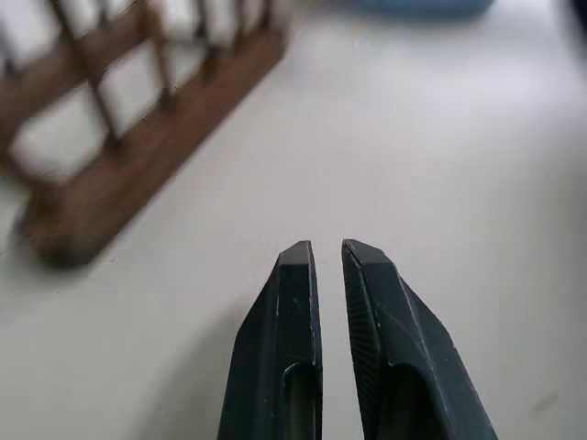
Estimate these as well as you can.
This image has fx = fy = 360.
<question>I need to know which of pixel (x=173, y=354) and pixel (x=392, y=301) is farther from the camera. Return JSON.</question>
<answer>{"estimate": "pixel (x=173, y=354)"}</answer>
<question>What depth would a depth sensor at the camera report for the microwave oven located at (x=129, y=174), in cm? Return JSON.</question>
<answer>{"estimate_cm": null}</answer>
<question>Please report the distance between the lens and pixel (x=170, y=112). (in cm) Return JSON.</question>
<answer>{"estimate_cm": 17}</answer>
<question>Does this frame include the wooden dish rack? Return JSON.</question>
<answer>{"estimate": true}</answer>
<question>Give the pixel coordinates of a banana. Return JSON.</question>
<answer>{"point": null}</answer>
